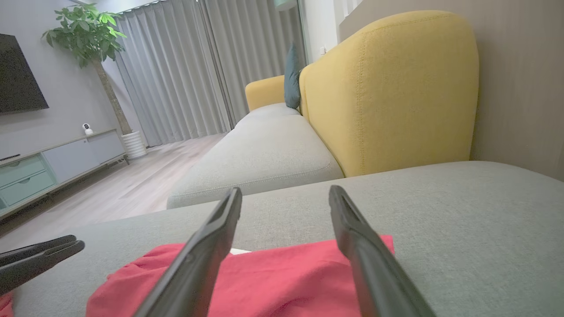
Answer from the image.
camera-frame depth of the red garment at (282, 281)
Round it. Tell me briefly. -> 17 cm or so.
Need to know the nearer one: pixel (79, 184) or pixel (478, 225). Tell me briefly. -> Pretty sure it's pixel (478, 225).
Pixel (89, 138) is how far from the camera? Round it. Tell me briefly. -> About 234 cm from the camera.
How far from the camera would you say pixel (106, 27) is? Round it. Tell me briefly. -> 270 cm from the camera.
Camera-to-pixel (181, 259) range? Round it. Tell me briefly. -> About 7 cm from the camera.
